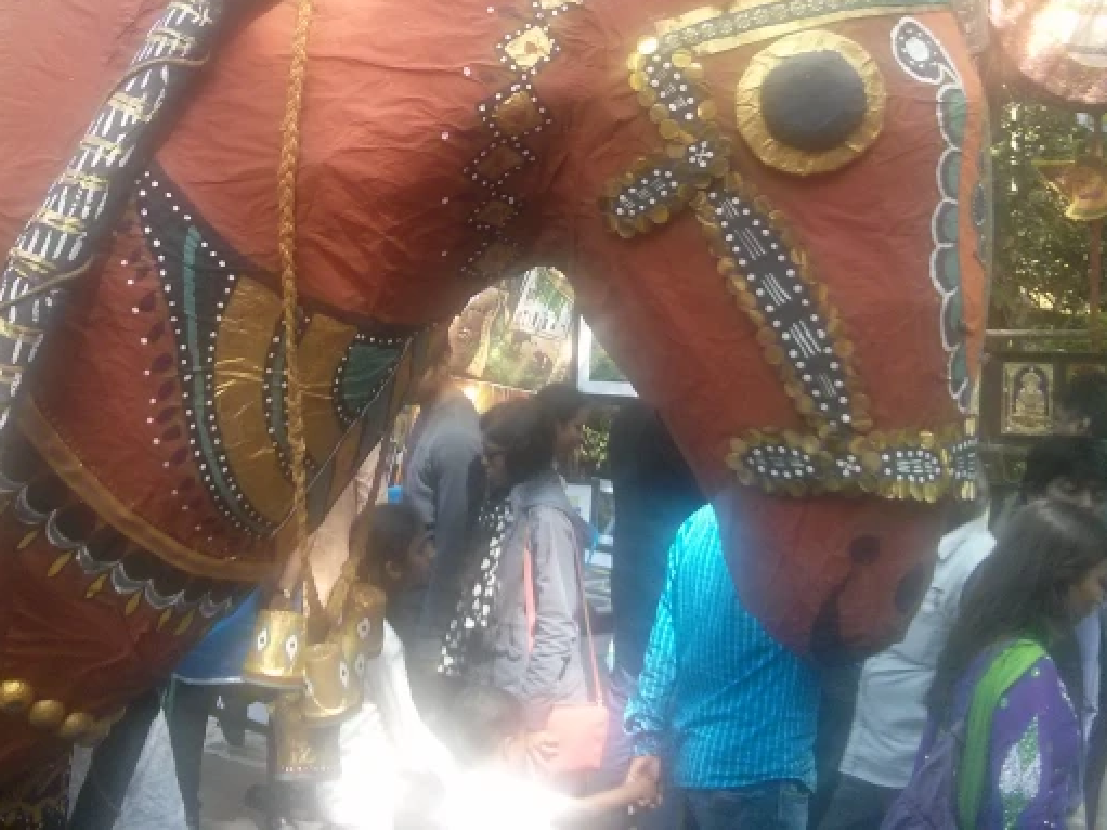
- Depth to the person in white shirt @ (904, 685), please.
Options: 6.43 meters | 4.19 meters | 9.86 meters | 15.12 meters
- 4.19 meters
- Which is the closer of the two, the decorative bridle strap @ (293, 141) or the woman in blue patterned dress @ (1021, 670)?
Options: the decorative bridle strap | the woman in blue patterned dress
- the decorative bridle strap
